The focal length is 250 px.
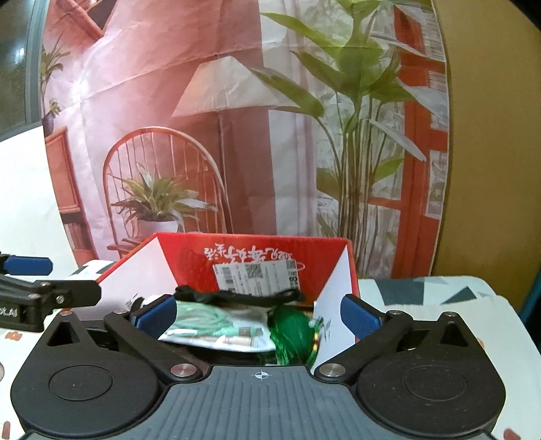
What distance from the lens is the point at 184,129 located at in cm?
53.5

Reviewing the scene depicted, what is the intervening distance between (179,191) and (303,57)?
429mm

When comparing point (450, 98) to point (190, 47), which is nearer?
point (450, 98)

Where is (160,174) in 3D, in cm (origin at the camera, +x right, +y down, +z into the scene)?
(-25.4, -15.8, 59.9)

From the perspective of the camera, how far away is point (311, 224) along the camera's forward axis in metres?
0.57

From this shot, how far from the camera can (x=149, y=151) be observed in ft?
1.90

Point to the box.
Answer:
(335,281)

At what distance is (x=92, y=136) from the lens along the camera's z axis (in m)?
0.59

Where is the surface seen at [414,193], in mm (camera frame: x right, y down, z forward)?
(335, -94, 471)

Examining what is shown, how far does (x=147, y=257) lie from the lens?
375mm

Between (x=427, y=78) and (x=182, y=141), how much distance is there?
1.874 feet

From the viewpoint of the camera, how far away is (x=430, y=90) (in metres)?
0.37

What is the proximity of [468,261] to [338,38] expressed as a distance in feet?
1.93

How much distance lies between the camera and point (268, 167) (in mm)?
535

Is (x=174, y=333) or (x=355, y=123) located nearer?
(x=174, y=333)

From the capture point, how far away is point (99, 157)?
0.62 m

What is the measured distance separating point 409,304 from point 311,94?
17.21 inches

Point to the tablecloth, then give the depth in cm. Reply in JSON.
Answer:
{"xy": [440, 298], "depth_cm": 36.7}

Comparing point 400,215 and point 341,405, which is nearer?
point 341,405
